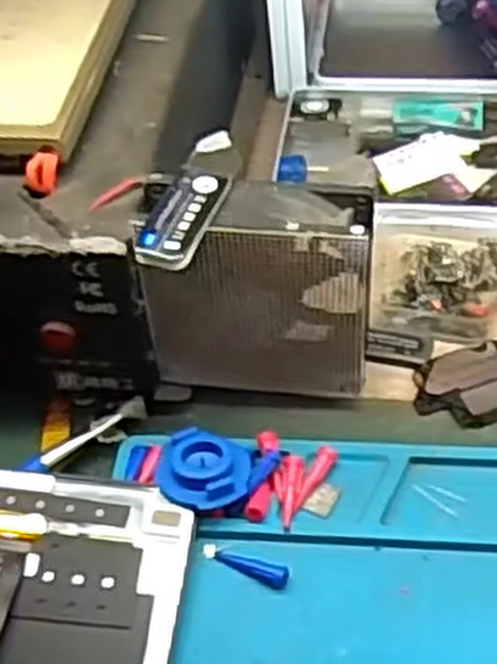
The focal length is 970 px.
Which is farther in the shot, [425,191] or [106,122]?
[425,191]

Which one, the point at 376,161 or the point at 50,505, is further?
the point at 376,161

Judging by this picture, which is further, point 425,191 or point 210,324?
point 425,191

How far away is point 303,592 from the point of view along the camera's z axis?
1.065 feet

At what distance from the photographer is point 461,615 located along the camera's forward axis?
0.31 meters

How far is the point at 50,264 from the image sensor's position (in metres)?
0.33

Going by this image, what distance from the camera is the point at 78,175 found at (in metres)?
0.35

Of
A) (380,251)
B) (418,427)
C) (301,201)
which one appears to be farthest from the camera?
(380,251)

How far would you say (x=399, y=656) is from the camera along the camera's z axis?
1.008ft

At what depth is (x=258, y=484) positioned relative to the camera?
1.133 ft

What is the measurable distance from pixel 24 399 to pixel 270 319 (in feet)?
0.36

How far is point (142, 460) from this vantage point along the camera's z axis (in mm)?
362

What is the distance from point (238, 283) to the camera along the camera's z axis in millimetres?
336

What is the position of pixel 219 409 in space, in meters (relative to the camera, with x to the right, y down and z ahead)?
(-0.011, 0.031, 0.382)

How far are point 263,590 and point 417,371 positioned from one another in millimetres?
116

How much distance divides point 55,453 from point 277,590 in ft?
0.33

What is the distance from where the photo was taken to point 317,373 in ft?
1.20

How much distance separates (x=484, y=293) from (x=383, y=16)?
0.737 feet

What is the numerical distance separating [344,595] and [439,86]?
0.975ft

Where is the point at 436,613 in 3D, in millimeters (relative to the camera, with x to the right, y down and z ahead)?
(62, 93, 315)

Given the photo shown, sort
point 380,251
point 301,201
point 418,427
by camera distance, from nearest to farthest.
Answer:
point 301,201, point 418,427, point 380,251

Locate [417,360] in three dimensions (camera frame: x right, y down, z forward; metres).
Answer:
(0.069, 0.012, 0.394)
